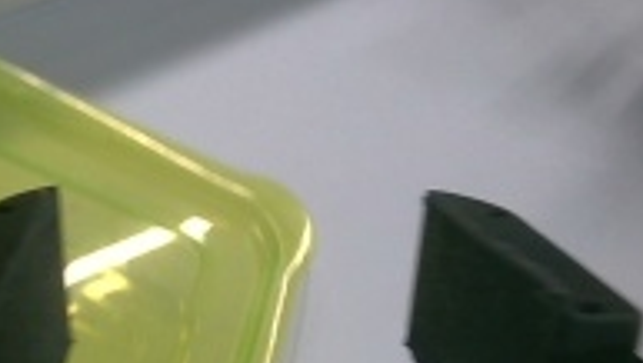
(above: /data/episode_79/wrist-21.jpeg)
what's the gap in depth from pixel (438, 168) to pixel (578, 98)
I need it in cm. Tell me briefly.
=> Pixel (578, 98) is 8.3 centimeters farther back.
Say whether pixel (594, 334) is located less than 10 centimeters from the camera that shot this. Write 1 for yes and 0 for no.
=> 1
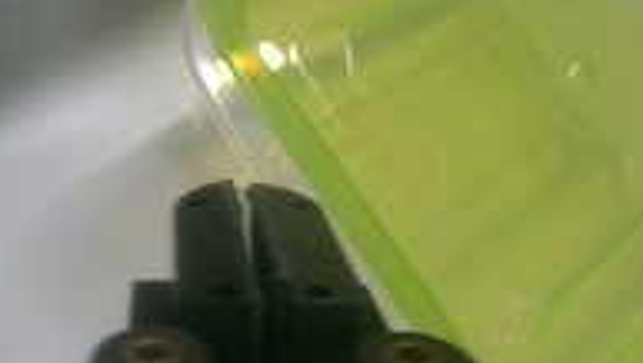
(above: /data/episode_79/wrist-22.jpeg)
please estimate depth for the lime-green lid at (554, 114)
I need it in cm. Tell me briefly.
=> The camera is 20.4 centimeters from the lime-green lid at (554, 114).
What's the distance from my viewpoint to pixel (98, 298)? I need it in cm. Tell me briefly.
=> Around 14.0 centimeters.
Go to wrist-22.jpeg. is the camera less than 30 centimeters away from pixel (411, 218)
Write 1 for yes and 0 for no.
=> 1
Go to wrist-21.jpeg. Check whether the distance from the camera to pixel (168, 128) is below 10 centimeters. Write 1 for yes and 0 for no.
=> 0
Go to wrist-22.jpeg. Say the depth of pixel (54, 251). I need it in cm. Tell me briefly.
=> Somewhere near 13.9 centimeters.
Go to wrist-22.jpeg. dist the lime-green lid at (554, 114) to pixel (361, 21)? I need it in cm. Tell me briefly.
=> That's roughly 5.9 centimeters.
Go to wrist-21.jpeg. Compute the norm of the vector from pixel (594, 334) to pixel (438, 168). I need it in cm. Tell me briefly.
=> Around 24.4 centimeters.
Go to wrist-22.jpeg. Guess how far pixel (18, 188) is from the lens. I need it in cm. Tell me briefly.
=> Close to 14.1 centimeters.
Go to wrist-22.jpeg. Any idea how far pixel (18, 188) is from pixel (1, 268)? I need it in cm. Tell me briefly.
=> I'd say 1.8 centimeters.
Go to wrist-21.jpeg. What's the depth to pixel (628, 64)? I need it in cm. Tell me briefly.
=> Depth: 45.3 centimeters.
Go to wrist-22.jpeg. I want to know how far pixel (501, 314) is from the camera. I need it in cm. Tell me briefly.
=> The depth is 17.9 centimeters.
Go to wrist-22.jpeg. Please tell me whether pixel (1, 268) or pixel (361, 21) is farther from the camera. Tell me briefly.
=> That's pixel (361, 21).
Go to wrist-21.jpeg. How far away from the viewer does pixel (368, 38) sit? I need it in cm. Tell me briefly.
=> Its depth is about 35.7 centimeters.
